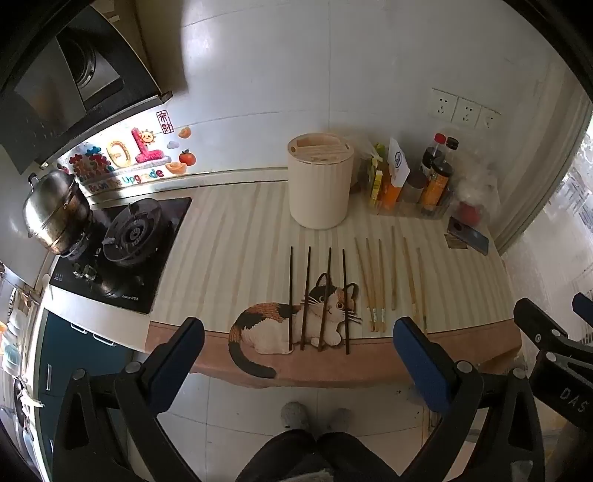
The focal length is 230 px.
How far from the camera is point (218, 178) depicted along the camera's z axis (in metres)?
0.640

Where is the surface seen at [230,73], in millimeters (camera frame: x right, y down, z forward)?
(-161, -411, 383)

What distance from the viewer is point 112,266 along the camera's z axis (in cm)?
50.4

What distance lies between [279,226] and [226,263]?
0.157 meters

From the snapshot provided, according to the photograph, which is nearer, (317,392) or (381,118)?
(381,118)

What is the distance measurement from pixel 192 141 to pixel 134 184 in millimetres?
327

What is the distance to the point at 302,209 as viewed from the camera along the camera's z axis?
0.507 meters

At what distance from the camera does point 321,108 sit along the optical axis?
0.466 meters

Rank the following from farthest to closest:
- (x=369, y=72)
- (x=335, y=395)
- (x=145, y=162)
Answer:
(x=335, y=395) → (x=145, y=162) → (x=369, y=72)

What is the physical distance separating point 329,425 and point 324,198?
39.29 inches

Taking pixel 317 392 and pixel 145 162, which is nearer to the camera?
pixel 145 162

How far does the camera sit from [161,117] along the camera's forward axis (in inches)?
17.91

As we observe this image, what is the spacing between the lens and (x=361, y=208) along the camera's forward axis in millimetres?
585

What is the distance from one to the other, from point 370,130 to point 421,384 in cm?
58.1

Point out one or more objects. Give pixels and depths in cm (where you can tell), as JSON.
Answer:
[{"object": "black gas stove", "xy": [125, 244], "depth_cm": 50.7}, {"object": "desk", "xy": [237, 237], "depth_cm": 54.8}, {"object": "steel pot", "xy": [55, 211]}, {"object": "phone", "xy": [469, 237], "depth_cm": 52.3}, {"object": "cream cylindrical utensil holder", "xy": [320, 182], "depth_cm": 42.9}]

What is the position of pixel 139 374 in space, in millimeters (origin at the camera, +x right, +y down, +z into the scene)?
(-60, 45, 59)

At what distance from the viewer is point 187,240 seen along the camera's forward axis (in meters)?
0.552

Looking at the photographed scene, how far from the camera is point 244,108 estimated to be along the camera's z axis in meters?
0.466
